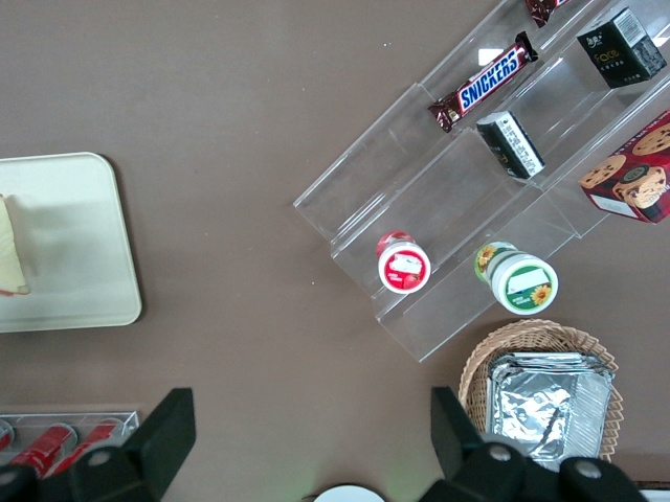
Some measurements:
The point at (264,231) is at a depth of 59.0 cm.
The estimated distance from the point at (324,261) to the point at (95,273) is 33.6 cm.
The distance from the camera to the point at (324,261) is 59.7 cm.
The camera's distance to the point at (225,281) is greater than its distance to the point at (436,315) by 8.4 cm.
The z-distance from the camera to the point at (492,130) is 42.3 cm.
The vector from the point at (492,130) to the point at (264,231) has a length of 32.6 cm.
